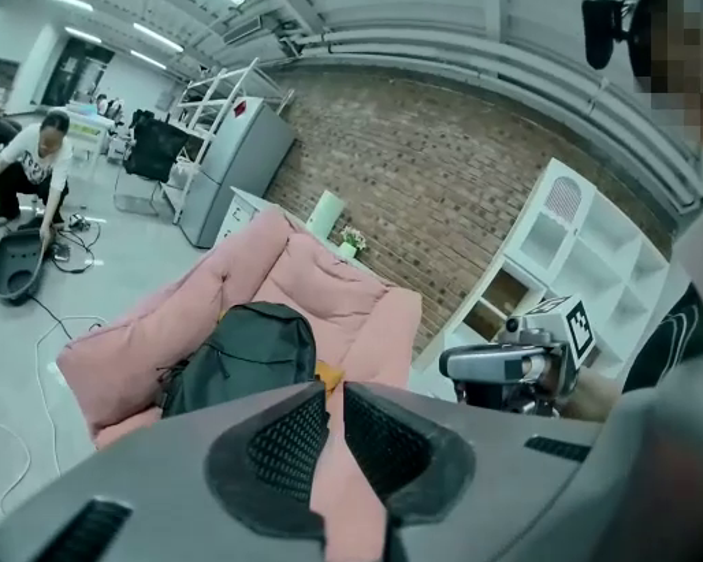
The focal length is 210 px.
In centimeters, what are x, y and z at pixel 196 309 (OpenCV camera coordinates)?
(-35.9, 6.7, 40.7)

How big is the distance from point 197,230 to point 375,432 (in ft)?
7.441

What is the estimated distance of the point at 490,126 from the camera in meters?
1.149

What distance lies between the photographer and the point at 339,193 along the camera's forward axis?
1.683 metres

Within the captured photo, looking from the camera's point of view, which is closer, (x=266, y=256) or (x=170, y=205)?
(x=266, y=256)

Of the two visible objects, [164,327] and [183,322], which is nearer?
[164,327]

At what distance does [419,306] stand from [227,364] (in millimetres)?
577

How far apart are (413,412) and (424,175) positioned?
5.339 ft

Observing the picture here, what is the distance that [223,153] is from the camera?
151.0 cm

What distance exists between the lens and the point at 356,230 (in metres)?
1.523

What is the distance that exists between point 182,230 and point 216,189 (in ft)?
2.505

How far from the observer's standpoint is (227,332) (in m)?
0.405

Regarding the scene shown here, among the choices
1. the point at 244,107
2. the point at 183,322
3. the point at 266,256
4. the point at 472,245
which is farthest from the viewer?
the point at 244,107

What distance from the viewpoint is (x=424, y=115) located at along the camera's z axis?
1353mm

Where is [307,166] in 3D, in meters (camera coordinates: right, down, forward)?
(-0.431, -1.133, 1.845)

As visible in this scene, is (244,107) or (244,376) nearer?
(244,376)

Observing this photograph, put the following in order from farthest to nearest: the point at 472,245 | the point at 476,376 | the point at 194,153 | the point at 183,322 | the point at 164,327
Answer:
the point at 194,153
the point at 472,245
the point at 183,322
the point at 164,327
the point at 476,376

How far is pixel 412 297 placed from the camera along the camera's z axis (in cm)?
69.2

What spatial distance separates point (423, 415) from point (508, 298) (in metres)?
1.399

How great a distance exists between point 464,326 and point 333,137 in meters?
1.942

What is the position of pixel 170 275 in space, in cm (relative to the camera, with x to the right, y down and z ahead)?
(-145.1, -4.4, 132.6)

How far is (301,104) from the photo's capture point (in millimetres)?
1909

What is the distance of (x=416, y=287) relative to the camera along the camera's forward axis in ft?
4.610
